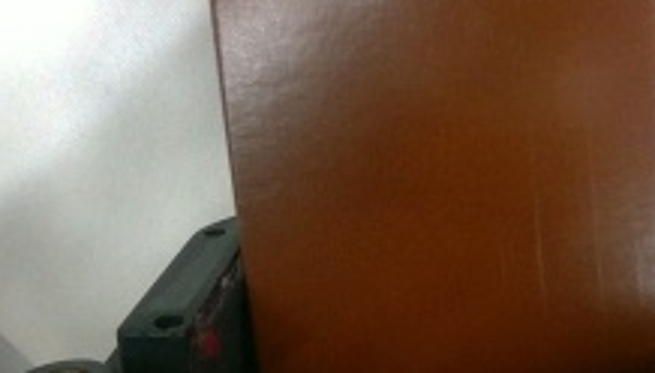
1. In the actual world, the brown box seen at (x=443, y=227) is how far from the point at (x=368, y=299)?
Roughly 1.2 cm.
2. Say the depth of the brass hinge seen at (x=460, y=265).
I can't see the brass hinge here.
